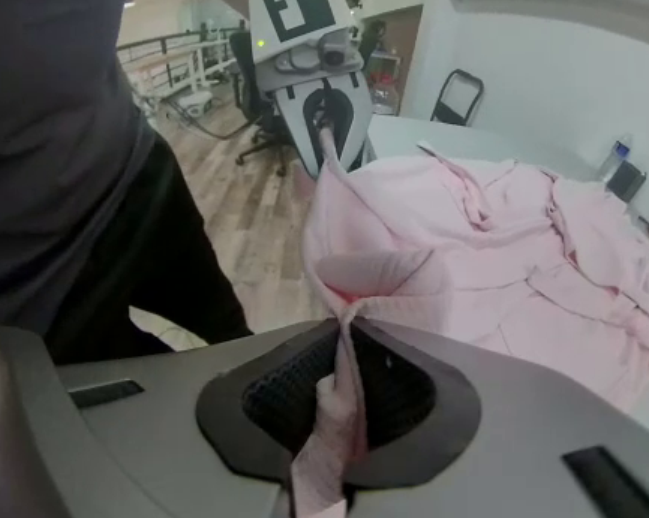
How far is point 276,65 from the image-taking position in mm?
147

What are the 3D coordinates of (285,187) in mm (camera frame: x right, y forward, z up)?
(-256, 1399, 451)

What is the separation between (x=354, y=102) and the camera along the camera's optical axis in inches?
6.91

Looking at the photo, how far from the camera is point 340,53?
13.6 cm

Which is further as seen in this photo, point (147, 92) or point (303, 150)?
point (147, 92)

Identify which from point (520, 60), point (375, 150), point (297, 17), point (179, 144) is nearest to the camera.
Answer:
point (297, 17)

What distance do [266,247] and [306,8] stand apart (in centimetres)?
106.6

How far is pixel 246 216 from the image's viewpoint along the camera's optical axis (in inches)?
49.13

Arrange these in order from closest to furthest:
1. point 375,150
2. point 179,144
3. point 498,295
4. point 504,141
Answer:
point 498,295 → point 375,150 → point 504,141 → point 179,144

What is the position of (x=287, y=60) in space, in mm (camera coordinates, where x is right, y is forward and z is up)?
(-35, 145, 165)

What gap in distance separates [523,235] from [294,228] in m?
1.067

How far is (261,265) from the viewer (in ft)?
3.499

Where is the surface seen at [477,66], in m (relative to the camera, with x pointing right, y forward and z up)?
(1.068, 1.008, 1.292)

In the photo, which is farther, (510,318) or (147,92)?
(147,92)

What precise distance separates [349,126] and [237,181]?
1440 millimetres

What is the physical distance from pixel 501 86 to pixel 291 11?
1.572 metres

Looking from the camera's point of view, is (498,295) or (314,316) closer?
(498,295)

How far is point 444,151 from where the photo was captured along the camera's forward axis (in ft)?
1.388

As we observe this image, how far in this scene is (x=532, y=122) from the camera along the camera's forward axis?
75.1 cm

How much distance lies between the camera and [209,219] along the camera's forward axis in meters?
1.224

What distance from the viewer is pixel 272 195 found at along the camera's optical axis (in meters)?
1.353

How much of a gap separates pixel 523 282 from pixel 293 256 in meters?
0.969

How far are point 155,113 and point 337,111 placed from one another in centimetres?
338.0
